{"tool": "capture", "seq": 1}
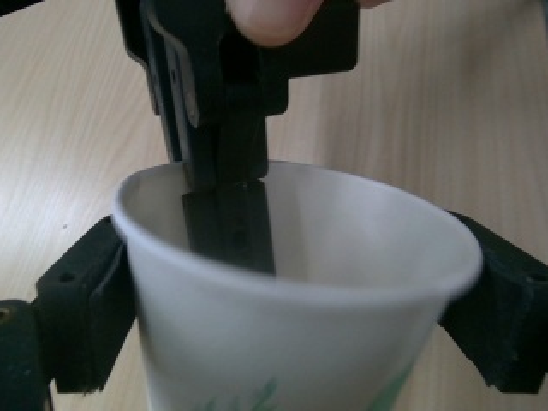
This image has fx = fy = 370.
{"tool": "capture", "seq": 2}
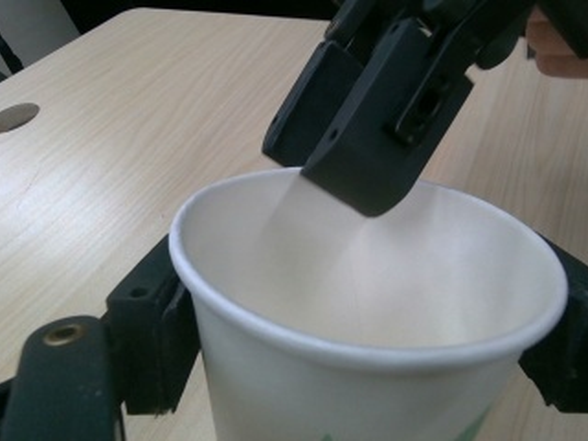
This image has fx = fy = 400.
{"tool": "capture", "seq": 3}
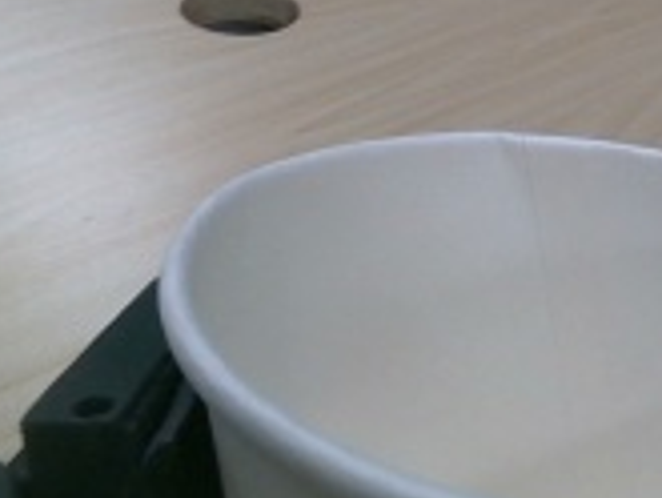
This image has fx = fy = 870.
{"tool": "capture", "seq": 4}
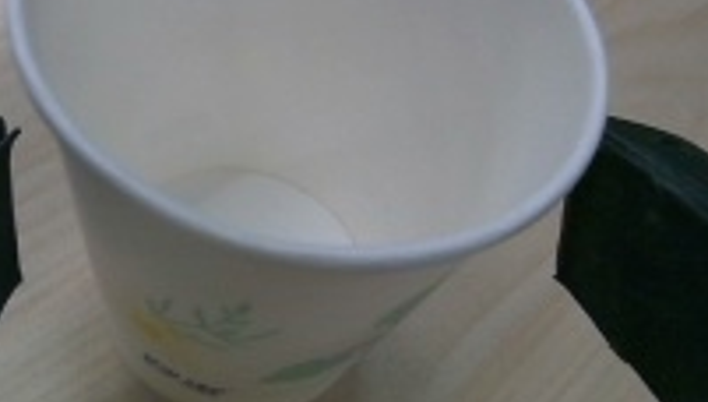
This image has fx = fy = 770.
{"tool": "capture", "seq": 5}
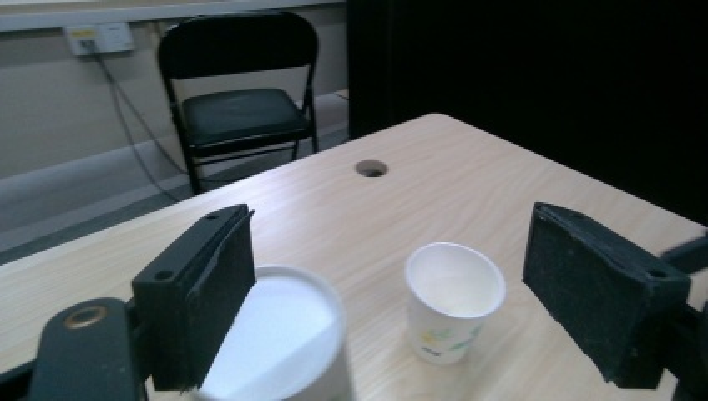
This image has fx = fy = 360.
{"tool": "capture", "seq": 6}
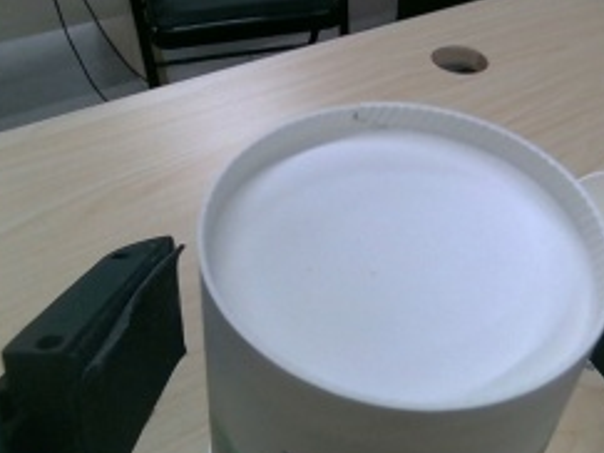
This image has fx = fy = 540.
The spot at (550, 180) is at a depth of 8.0 cm.
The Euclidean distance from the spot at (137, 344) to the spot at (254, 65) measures 39.7 cm.
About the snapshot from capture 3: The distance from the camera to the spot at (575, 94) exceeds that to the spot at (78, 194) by 6.0 cm.
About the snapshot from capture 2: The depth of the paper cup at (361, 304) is 9.9 cm.
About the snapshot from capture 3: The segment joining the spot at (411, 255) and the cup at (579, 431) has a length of 2.8 cm.
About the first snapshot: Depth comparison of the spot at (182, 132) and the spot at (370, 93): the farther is the spot at (370, 93).
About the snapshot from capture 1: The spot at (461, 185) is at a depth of 17.3 cm.
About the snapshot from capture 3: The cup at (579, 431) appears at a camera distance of 9.6 cm.
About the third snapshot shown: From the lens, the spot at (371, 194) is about 9.2 cm away.
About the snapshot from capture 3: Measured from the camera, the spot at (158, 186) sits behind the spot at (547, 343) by 18.1 cm.
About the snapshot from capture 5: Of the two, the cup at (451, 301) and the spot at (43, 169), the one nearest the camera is the cup at (451, 301).
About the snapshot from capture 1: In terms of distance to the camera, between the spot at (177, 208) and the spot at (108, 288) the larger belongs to the spot at (177, 208).
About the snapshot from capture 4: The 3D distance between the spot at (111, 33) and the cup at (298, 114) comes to 4.8 cm.
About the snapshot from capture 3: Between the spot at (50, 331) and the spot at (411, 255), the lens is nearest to the spot at (411, 255).
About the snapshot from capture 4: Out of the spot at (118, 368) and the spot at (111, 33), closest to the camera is the spot at (111, 33).
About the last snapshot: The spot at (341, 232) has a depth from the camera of 7.9 cm.
